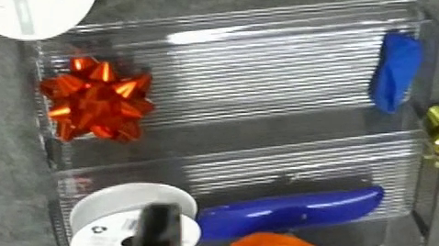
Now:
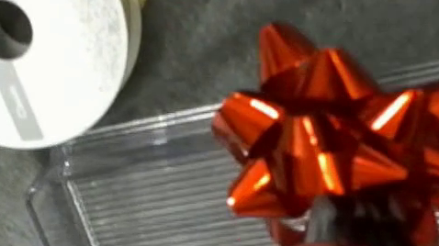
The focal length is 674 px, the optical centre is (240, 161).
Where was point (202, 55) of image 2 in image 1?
out of view
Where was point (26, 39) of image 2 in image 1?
out of view
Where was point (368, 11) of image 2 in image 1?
out of view
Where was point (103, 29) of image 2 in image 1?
out of view
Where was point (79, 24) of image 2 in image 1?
out of view
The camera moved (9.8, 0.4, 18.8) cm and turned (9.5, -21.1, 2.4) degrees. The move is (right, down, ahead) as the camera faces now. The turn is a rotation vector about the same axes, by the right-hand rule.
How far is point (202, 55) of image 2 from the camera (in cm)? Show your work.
Same point in image 1: out of view, so can't triangulate
Estimated depth ≈ 22.7 cm
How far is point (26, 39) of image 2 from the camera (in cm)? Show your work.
Same point in image 1: out of view, so can't triangulate
Estimated depth ≈ 21.9 cm
